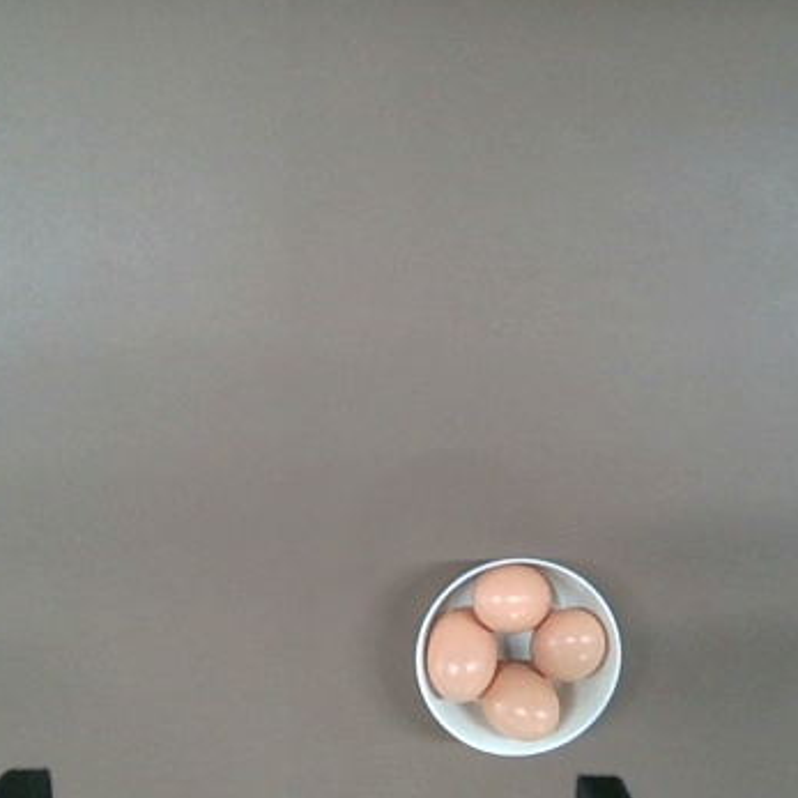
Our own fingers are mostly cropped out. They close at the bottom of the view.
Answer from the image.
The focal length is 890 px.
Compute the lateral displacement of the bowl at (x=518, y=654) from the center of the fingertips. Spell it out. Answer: Right ten centimetres
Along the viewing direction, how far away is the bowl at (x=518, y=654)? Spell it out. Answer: Fifty-four centimetres
